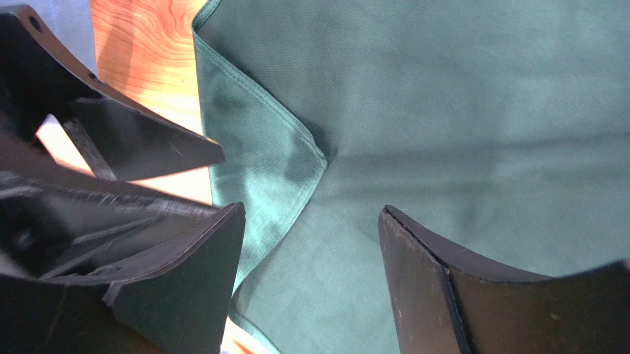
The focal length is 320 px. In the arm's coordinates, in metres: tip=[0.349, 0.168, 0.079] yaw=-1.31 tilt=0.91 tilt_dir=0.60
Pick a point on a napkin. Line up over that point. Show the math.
Napkin: at (458, 110)
Going straight down, the gripper lands at: (349, 198)
Gap right in the picture ≈ 0.064 m
Gap up in the picture ≈ 0.051 m
Picture right, in the arm's axes = (cos(yaw), sin(yaw)) = (cos(-1.31), sin(-1.31)) = (0.258, -0.966)
Picture up, in the arm's axes = (-sin(yaw), cos(yaw)) = (0.966, 0.258)
Move = gap right × picture right + gap up × picture up = 0.064 × (0.258, -0.966) + 0.051 × (0.966, 0.258) = (0.066, -0.049) m
New position = tip + move = (0.349, 0.168) + (0.066, -0.049) = (0.415, 0.119) m
Length of the move = √(0.066² + (-0.049)²) = 0.082 m
Lined up before the move (within 0.02 m)? 0.082 ≥ 0.02, so no
